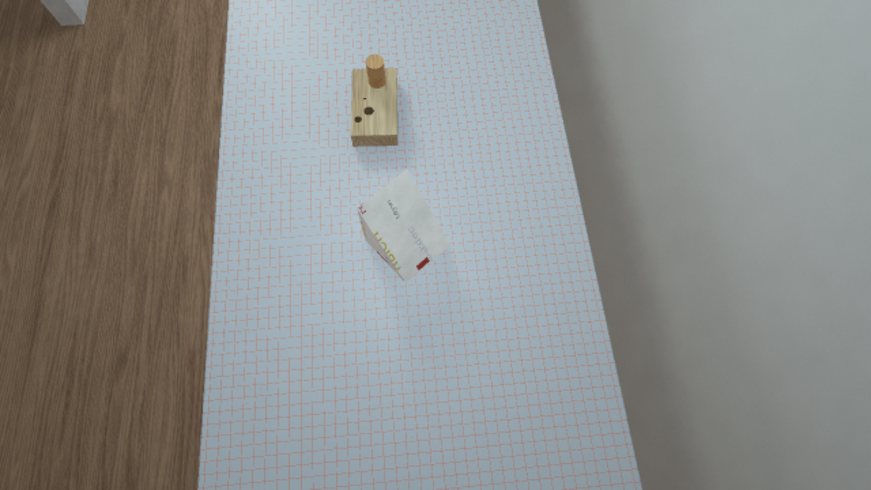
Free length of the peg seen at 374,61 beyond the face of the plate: 4.9cm
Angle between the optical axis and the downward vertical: 22 degrees
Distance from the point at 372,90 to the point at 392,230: 27.7cm
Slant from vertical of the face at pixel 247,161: 90 degrees
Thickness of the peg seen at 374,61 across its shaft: 3.0cm
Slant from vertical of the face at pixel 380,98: 90 degrees
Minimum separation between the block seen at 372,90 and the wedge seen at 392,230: 11.2cm
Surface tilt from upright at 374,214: 40 degrees
